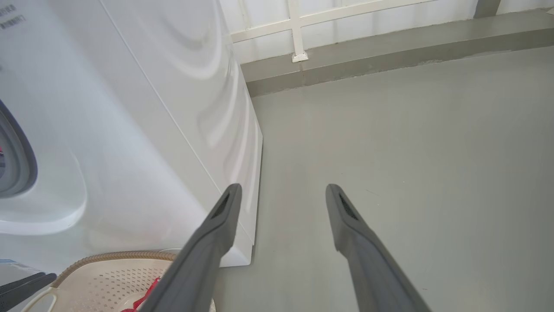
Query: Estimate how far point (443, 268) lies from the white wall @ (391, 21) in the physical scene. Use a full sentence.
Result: The distance from the white wall @ (391, 21) to point (443, 268) is 120.3 centimetres.
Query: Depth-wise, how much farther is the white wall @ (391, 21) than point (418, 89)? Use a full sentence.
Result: The distance from the camera to the white wall @ (391, 21) minus the distance to point (418, 89) comes out to 25.5 centimetres.
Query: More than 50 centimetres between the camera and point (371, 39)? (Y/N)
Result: Y
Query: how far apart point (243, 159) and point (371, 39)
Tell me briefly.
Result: Going straight from point (243, 159) to point (371, 39) covers 103.8 centimetres.
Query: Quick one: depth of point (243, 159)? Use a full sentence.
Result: From where the picture was taken, point (243, 159) is about 49.2 centimetres away.
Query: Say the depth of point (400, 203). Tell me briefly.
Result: Point (400, 203) is at a depth of 50.0 centimetres.
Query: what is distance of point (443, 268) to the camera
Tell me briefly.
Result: Point (443, 268) has a depth from the camera of 39.0 centimetres.
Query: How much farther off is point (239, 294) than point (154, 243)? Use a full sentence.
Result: The depth offset of point (239, 294) relative to point (154, 243) is 7.1 centimetres.
